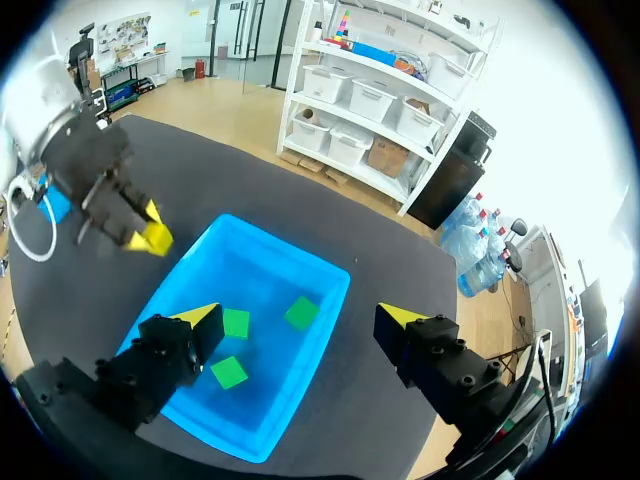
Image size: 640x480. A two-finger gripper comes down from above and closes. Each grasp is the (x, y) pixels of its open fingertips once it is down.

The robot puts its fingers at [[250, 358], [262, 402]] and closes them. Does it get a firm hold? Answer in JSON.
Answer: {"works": false, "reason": "slips"}

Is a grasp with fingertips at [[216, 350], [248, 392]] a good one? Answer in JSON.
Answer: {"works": true}

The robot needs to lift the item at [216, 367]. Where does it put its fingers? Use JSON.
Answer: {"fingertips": [[213, 381], [251, 361]]}

